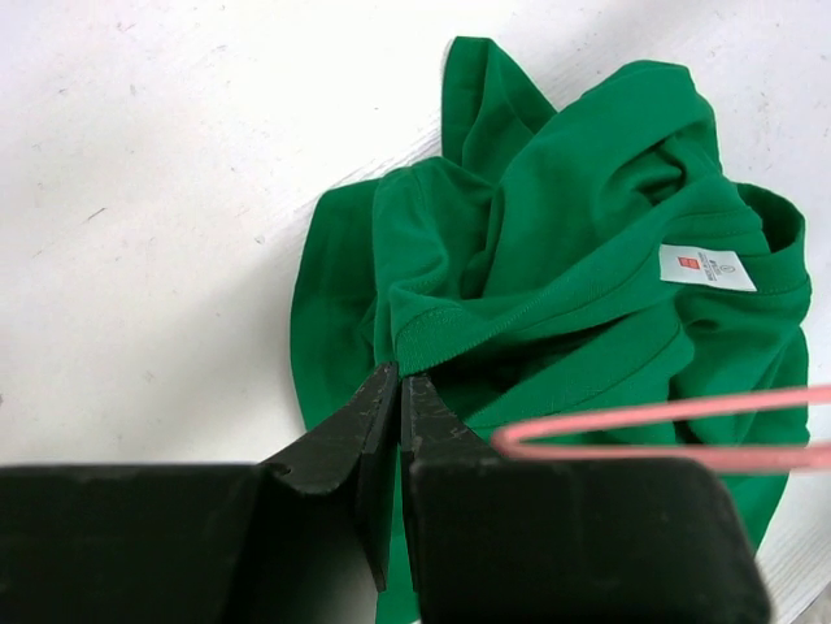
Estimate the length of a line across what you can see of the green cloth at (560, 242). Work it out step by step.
Real size ~ 22.7 cm
Edges: (311, 228), (802, 257)
Size in pixels = sqrt((802 - 311)**2 + (257 - 228)**2) = 492 px
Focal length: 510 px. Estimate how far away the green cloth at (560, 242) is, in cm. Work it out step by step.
Depth = focal length * real size / size in pixels = 510 * 22.7 / 492 = 23.5 cm
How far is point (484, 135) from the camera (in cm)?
27.2
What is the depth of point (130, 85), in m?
0.262
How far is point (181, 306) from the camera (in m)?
0.262
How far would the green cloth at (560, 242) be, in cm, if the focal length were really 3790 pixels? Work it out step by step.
Depth = focal length * real size / size in pixels = 3790 * 22.7 / 492 = 174.9 cm
